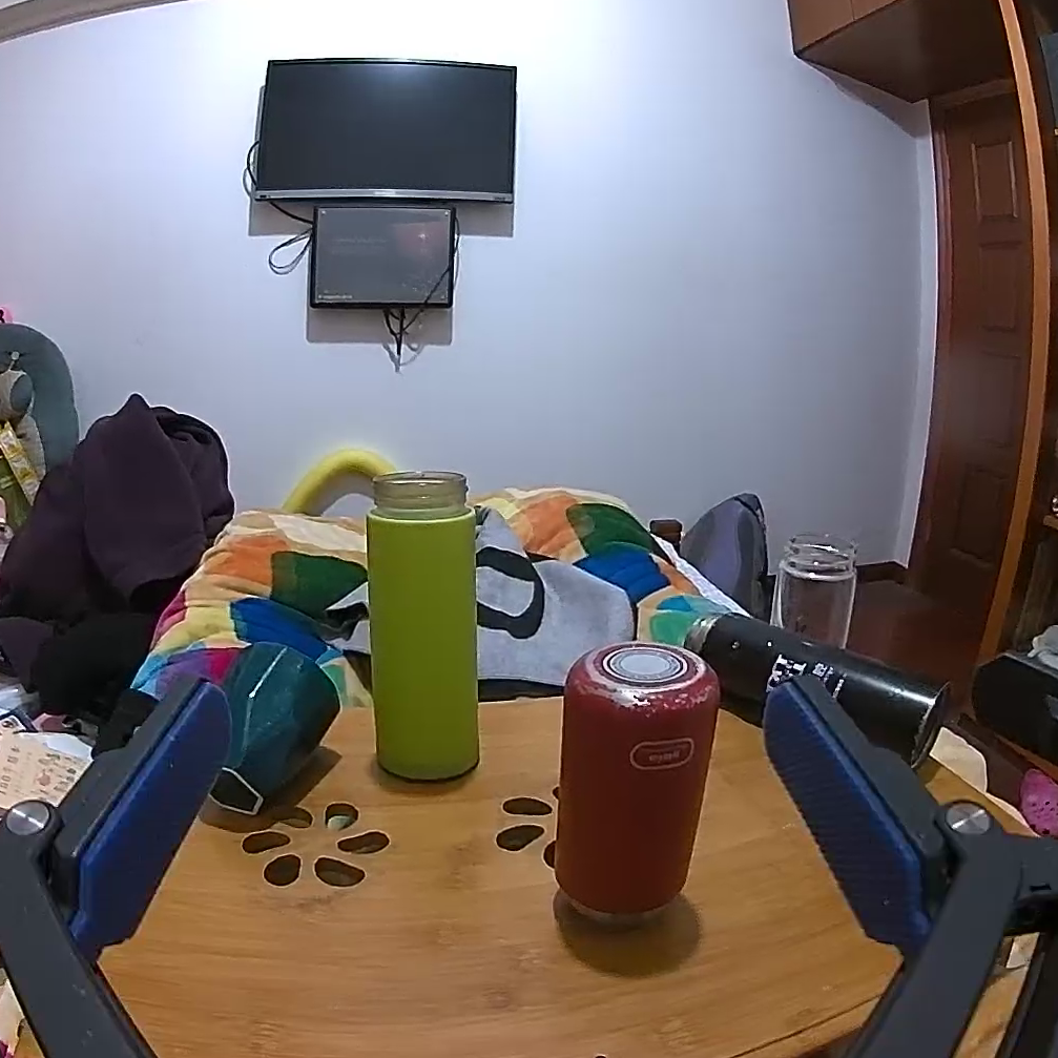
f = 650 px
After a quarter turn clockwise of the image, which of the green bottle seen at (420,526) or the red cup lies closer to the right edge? the green bottle
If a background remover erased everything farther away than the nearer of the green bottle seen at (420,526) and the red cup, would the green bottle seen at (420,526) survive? no
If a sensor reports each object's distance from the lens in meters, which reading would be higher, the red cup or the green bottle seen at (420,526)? the green bottle
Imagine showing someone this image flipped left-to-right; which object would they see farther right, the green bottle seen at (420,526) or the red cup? the green bottle
